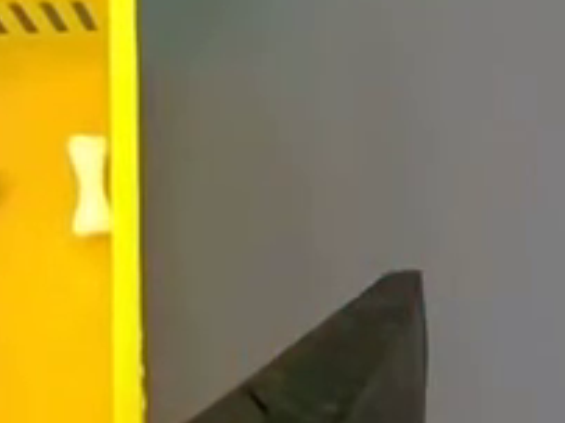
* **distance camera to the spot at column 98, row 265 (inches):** 9.3
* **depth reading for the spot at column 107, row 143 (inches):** 9.3
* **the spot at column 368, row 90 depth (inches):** 9.4
